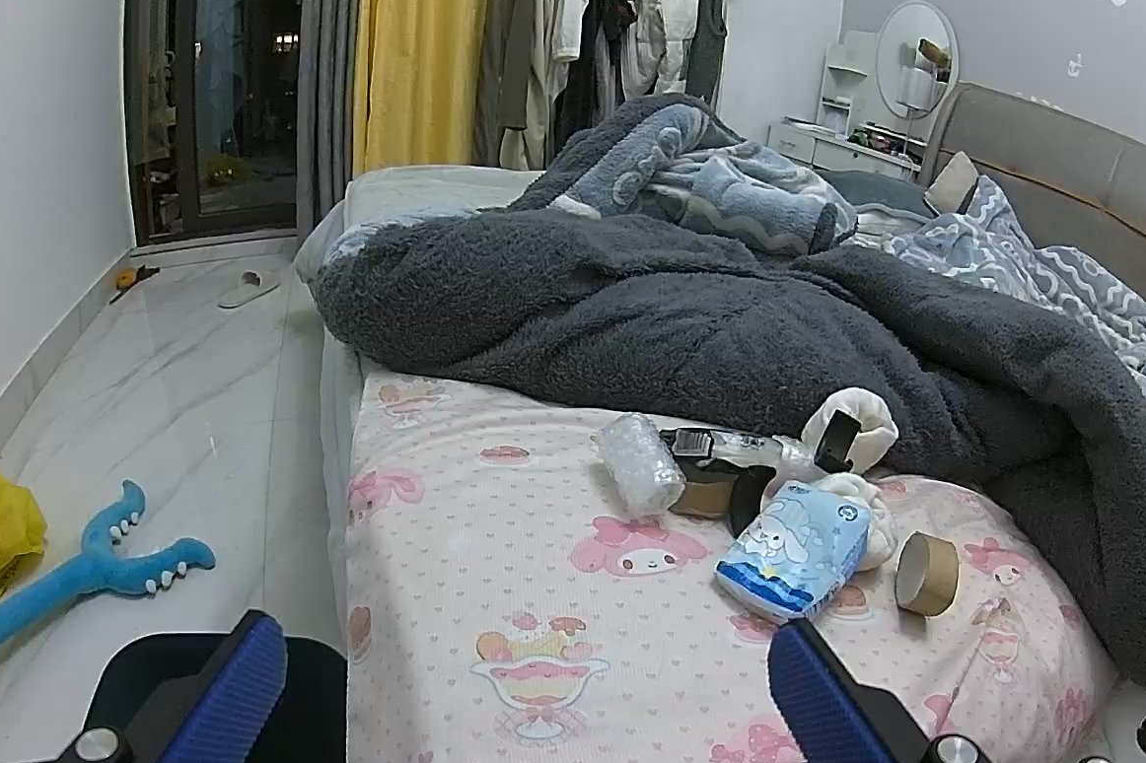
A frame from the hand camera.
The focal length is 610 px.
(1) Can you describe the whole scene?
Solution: This is a bedroom with a large unmade bed, covered with a pink patterned sheet and rumpled blankets, and a few small items lie on the sheet. Clothes hang beside a yellow curtain at the back, and a white dressing table with a round mirror stands near the headboard. On the left, a glass door looks out on a dark area, and a blue toy lies on the pale marble-look floor.
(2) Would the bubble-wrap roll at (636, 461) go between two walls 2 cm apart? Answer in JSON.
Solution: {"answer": false}
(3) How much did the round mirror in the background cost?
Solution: The photo can't tell me what the mirror cost.
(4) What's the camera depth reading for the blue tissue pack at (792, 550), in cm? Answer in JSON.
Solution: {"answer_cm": 28.1}
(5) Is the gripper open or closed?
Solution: It's open.
